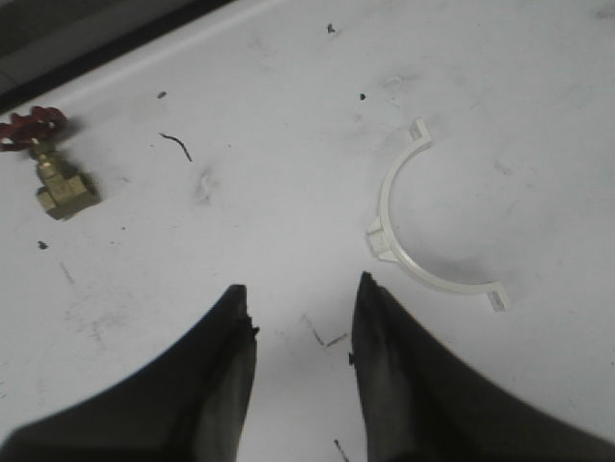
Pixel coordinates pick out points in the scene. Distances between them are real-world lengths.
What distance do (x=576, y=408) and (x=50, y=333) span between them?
366 millimetres

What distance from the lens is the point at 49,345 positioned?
0.343m

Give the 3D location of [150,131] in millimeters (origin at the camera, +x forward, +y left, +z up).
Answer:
(371, 123, 78)

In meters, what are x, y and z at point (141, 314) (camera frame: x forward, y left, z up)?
(0.346, 0.119, -0.060)

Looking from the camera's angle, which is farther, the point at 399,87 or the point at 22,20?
the point at 399,87

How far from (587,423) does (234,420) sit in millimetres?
313

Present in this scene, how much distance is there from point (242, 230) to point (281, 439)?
0.147m

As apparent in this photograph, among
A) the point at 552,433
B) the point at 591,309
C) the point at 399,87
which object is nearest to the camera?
the point at 552,433

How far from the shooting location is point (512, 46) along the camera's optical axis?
37.6 centimetres

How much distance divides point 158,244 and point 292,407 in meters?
0.151

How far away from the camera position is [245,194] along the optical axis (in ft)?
1.183

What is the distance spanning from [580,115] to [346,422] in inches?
11.29

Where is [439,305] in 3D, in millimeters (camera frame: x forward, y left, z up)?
(340, -94, -53)

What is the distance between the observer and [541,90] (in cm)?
36.9

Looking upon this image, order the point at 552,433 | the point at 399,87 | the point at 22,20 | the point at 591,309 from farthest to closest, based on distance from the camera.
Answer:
the point at 399,87
the point at 591,309
the point at 22,20
the point at 552,433

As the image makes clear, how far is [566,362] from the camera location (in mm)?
330

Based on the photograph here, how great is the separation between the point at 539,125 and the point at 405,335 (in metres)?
0.328

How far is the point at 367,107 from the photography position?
0.371 meters

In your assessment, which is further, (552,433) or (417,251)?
(417,251)

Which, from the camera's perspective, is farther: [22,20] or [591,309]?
[591,309]

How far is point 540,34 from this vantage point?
37.8 centimetres

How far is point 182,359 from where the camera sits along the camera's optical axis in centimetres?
8.5

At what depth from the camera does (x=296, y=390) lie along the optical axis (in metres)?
0.334
